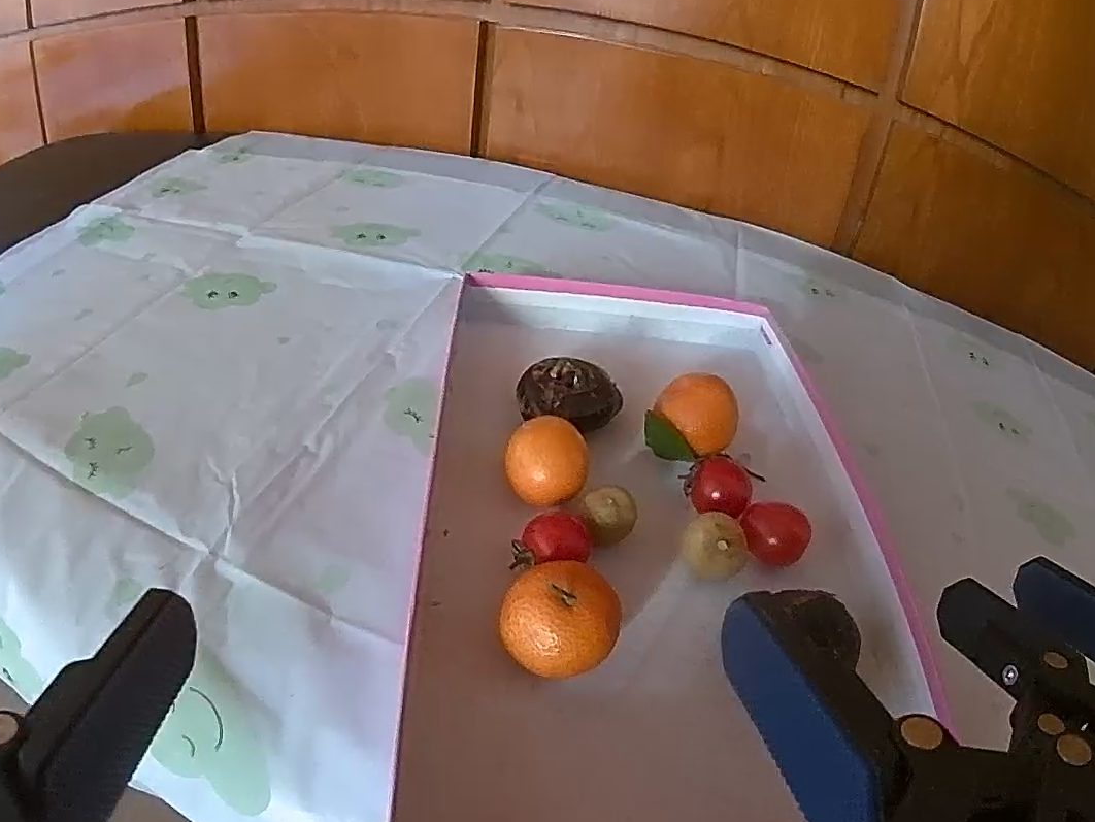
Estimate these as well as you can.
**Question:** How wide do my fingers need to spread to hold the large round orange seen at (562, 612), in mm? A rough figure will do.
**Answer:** 39 mm.

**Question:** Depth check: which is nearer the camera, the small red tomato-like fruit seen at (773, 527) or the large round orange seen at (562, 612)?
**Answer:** The large round orange.

